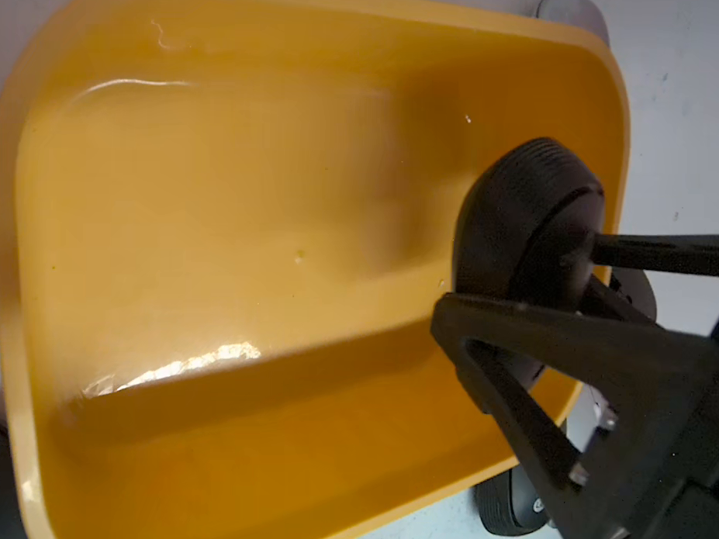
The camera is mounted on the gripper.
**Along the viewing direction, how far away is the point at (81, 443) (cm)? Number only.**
17.0

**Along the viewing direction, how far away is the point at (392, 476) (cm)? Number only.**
21.7

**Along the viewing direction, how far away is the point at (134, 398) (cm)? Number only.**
18.7

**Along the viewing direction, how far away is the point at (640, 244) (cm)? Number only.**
22.6

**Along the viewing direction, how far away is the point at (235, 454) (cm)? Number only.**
20.9

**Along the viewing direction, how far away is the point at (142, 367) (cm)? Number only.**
18.7

